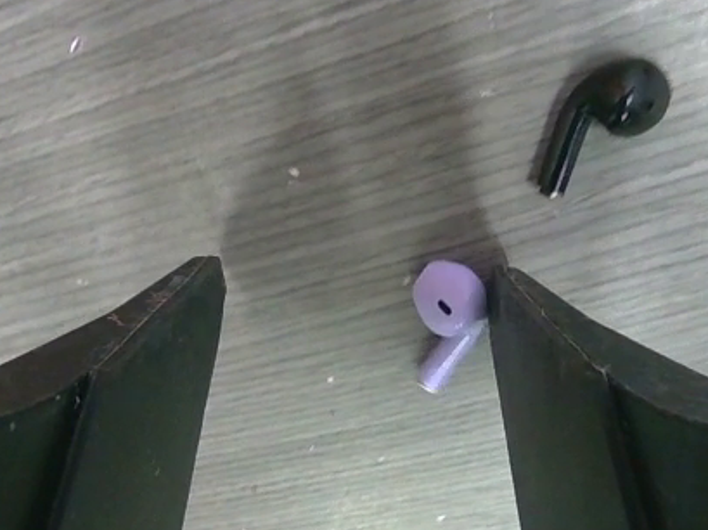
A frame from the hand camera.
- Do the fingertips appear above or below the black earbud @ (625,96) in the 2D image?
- below
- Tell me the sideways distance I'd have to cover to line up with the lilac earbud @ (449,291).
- right: 21 mm
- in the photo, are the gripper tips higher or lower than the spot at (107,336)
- higher
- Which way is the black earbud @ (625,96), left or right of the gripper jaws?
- right
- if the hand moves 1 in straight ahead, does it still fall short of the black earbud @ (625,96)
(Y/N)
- N
